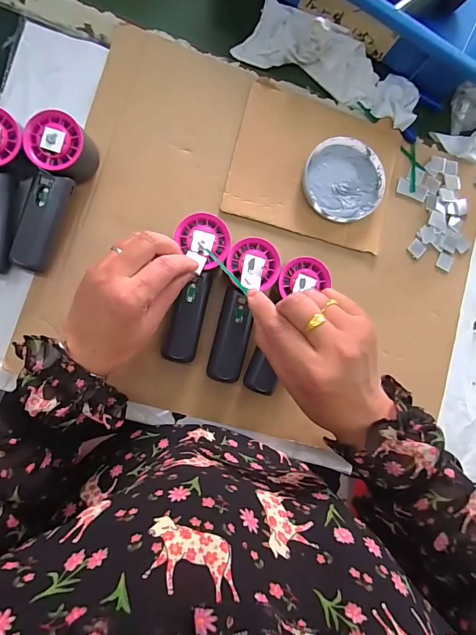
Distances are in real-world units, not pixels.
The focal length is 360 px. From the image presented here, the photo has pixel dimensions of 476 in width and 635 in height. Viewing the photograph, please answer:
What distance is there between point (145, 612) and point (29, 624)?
1.93 inches

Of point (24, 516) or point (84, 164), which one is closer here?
point (24, 516)

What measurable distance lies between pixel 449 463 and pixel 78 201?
1.466 feet

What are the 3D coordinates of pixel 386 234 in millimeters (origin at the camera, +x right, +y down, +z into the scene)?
(190, -107, 454)

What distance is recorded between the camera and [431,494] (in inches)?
11.28

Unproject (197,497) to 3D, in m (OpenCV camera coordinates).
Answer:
(-0.025, 0.111, 0.224)

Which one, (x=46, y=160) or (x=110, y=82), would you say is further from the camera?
(x=110, y=82)

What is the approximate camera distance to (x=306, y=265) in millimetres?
382

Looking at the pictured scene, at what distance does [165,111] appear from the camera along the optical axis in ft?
1.384

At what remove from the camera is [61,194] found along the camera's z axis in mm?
369

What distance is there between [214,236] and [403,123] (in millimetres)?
300

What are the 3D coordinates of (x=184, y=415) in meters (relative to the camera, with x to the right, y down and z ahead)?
(-0.061, 0.111, 0.413)

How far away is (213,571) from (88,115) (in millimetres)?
449

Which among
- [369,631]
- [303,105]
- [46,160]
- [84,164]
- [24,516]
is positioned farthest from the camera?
[303,105]

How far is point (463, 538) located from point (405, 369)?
19.3cm

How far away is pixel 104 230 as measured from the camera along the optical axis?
0.410m

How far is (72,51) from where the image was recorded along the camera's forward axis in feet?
1.340

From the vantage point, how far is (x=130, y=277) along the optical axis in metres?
0.295

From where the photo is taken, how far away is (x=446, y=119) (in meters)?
0.485

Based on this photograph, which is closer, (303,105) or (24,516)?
(24,516)

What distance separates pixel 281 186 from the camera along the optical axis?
17.18 inches

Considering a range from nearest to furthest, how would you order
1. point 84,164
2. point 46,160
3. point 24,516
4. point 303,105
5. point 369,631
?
point 369,631 → point 24,516 → point 46,160 → point 84,164 → point 303,105

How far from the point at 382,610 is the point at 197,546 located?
4.27 inches
